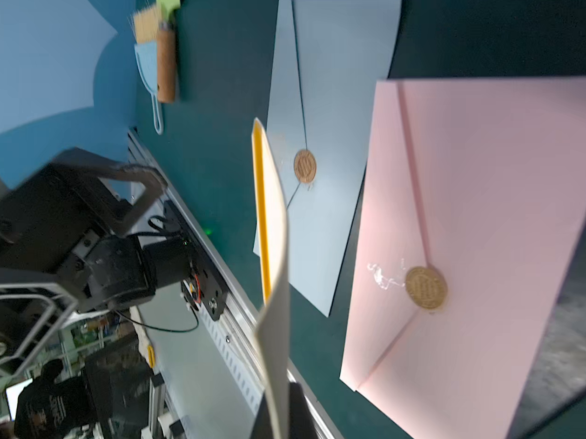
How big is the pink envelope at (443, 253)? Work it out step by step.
Physical size ≈ 21.6 cm
Edge pixels: (385, 413), (508, 78)
Size in the image = √((508 − 385)² + (413 − 78)²) = 357 px
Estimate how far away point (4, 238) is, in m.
0.167
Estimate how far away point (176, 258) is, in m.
0.448
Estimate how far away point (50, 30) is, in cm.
48.6
